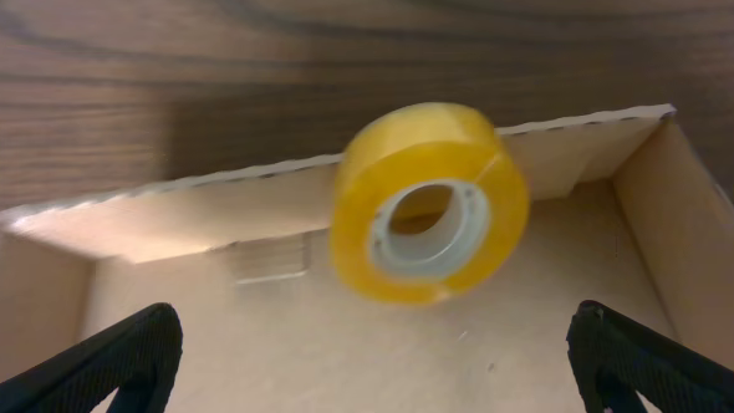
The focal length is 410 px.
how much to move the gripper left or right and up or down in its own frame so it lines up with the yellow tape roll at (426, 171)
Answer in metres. 0.013 m to the right, 0.035 m up
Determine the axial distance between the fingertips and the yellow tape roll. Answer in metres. 0.016 m
